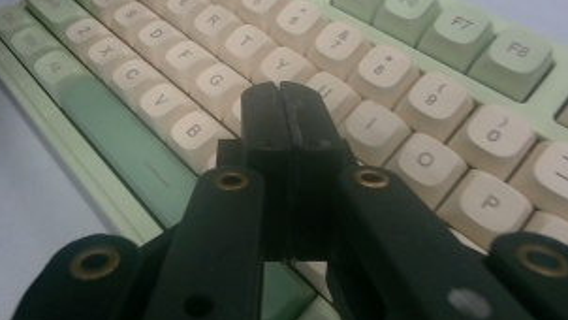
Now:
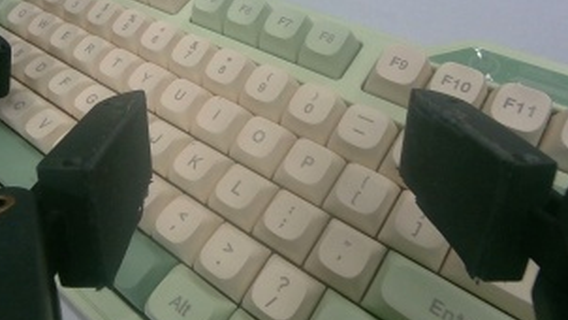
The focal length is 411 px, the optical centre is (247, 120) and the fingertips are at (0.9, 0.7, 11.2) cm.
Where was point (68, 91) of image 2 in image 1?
[188, 66]
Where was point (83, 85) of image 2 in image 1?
[206, 63]
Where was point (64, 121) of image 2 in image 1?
[182, 101]
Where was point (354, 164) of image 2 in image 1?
[553, 216]
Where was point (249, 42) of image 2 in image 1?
[405, 39]
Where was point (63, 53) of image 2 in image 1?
[181, 21]
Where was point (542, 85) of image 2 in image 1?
out of view
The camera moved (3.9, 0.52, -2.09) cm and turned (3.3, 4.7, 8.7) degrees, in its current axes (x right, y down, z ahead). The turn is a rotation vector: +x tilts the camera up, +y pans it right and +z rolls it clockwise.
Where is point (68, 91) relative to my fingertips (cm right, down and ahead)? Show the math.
Same point in image 1: (188, 66)
Lens distortion: small
Without the rotation = (188, 66) rotated by (-3.3, -4.7, -8.7) degrees = (148, 101)
Shift in x = 148 − 68 = 80 px
Pixels from centre = 148 − 247 = -99 px
Depth = (focal length × move right − pixels from centre × move ahead) / shift = (411 × 3.9 − (-99) × (-2.09)) / 80 = (1602.9 − 206.91) / 80 = 1395.99 / 80 = 17.4 cm
Right of the camera = (x − centre x) × depth / focal length = (68 − 247) × 17.4 / 411 = -7.6 cm
Down from the camera = (y − centre y) × depth / focal length = (91 − 120) × 17.4 / 411 = -1.2 cm
From the fingertips = (right, down, depth) − fingertips = (-7.6, -1.2, 17.4) − (0.9, 0.7, 11.2) = (-8.5, -1.9, 6.2) cm
Between the fingers? no
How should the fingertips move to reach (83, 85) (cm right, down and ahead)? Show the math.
Same point in image 1: (206, 63)
Lens distortion: small
Without the rotation = (206, 63) rotated by (-3.3, -4.7, -8.7) degrees = (166, 96)
Shift in x = 166 − 83 = 83 px
Pixels from centre = 166 − 247 = -81 px
Depth = (focal length × move right − pixels from centre × move ahead) / shift = (411 × 3.9 − (-81) × (-2.09)) / 83 = (1602.9 − 169.29) / 83 = 1433.61 / 83 = 17.3 cm
Right of the camera = (x − centre x) × depth / focal length = (83 − 247) × 17.3 / 411 = -6.9 cm
Down from the camera = (y − centre y) × depth / focal length = (85 − 120) × 17.3 / 411 = -1.5 cm
From the fingertips = (right, down, depth) − fingertips = (-6.9, -1.5, 17.3) − (0.9, 0.7, 11.2) = (-7.8, -2.2, 6.1) cm
Between the fingers? no
